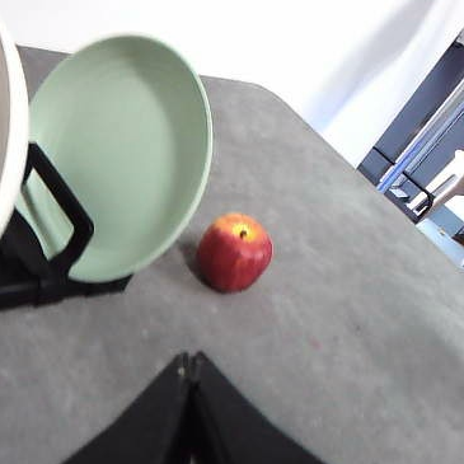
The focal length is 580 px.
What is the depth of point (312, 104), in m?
1.360
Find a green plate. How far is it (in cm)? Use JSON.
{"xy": [120, 113], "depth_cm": 48.8}
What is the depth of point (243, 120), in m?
0.988
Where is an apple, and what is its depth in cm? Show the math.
Pixel: (235, 248)
Opposite edges: (207, 281), (259, 223)
Size in pixels = √((259 − 207)² + (281 − 223)²) = 78 px
Actual size ≈ 7.8 cm
Depth = focal length × actual size / size in pixels = 580 × 7.8 / 78 = 58.0 cm
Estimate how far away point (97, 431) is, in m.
0.403
